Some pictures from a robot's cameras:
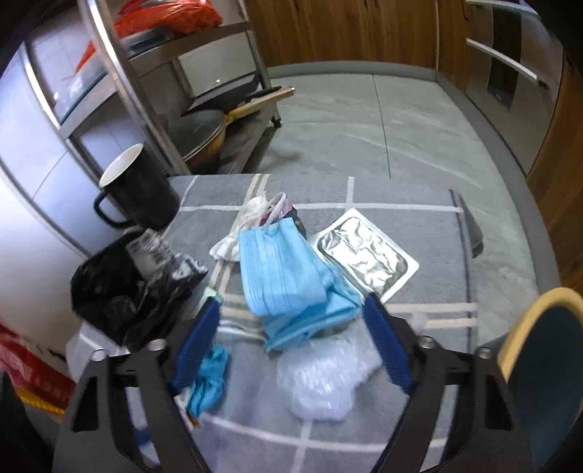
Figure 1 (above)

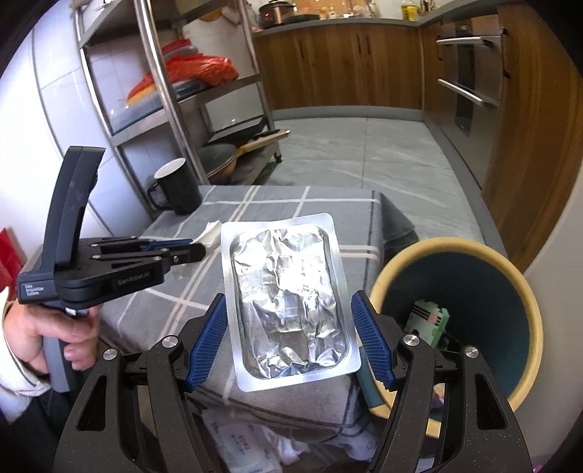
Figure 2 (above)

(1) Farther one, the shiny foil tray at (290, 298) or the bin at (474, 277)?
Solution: The bin
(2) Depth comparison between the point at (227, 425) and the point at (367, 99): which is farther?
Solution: The point at (367, 99)
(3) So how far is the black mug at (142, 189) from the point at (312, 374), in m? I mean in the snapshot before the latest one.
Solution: 0.282 m
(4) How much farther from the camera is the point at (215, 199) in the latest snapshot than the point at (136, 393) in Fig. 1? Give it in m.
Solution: 0.331 m
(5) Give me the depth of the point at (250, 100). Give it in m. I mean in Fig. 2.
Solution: 1.332 m
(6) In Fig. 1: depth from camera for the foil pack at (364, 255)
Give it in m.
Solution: 0.202 m
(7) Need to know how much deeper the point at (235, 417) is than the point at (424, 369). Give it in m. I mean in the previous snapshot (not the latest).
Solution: 0.093 m
